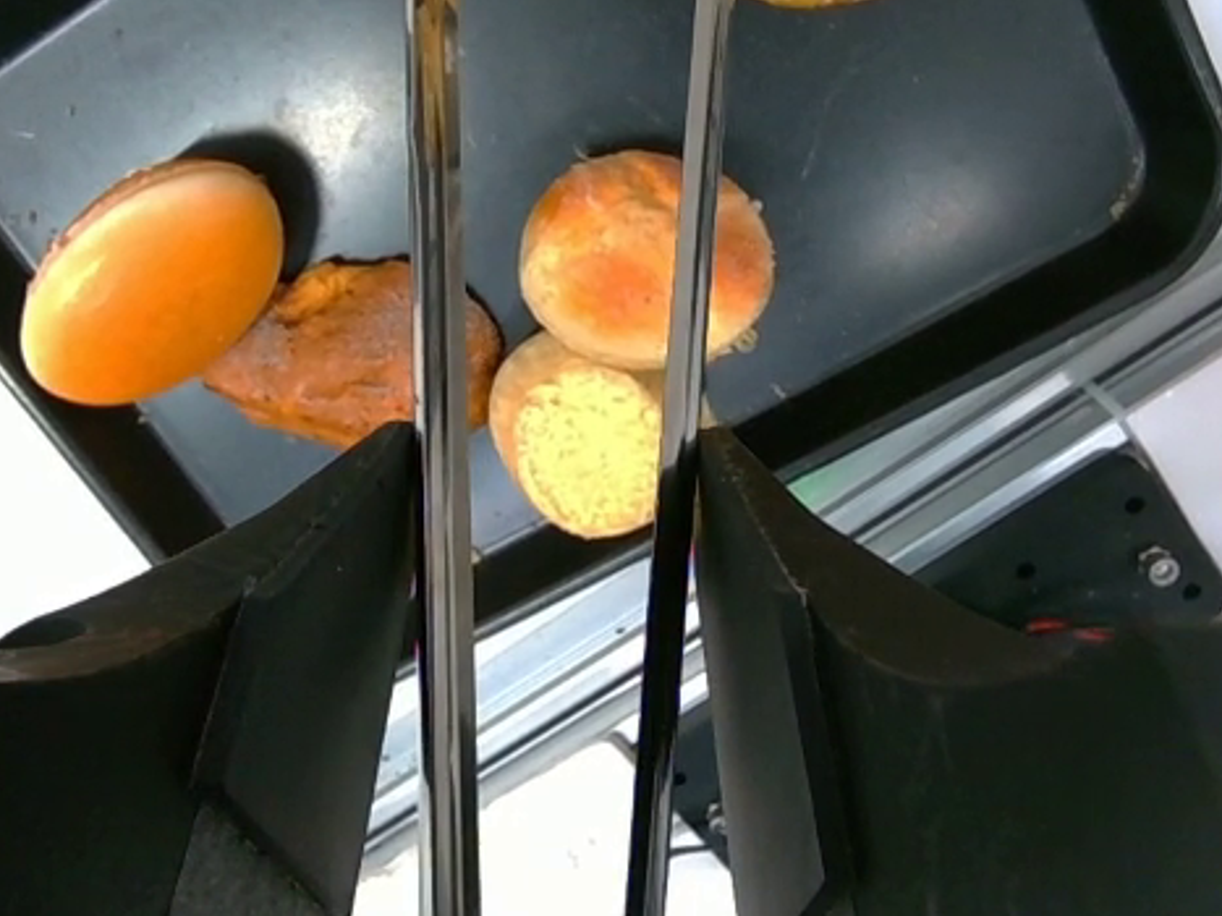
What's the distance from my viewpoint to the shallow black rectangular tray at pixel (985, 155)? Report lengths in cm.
30.2 cm.

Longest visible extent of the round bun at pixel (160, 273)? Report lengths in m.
0.084 m.

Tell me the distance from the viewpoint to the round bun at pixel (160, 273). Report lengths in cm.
27.2 cm.

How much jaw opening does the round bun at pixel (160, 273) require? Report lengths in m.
0.055 m.

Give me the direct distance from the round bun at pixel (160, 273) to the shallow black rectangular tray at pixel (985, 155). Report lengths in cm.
23.5 cm.

